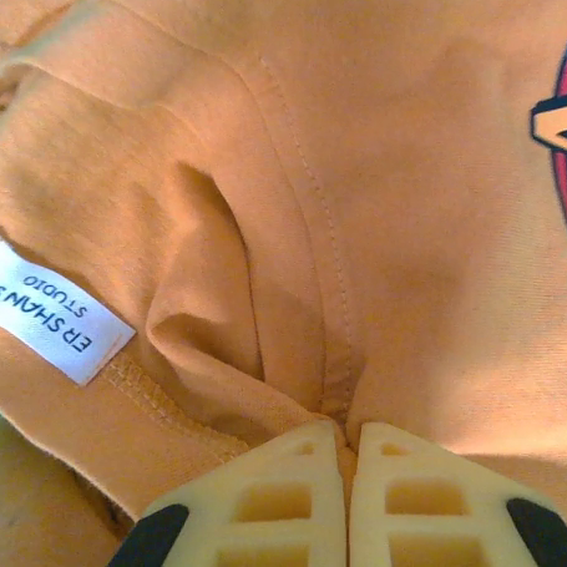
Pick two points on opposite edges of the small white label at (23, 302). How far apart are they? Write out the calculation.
Actual size: about 1.5 cm
Opposite edges: (7, 329), (46, 268)
Size in the image = sqrt((46 - 7)^2 + (329 - 268)^2) = 72 px
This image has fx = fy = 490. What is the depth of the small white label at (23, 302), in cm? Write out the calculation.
Distance = focal length * actual size / size in the image = 490 * 1.5 / 72 = 10.2 cm
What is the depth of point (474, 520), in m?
0.060
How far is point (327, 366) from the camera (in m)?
0.116
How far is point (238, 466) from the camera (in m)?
0.074
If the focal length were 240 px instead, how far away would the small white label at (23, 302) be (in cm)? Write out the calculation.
Distance = focal length * actual size / size in the image = 240 * 1.5 / 72 = 5.0 cm
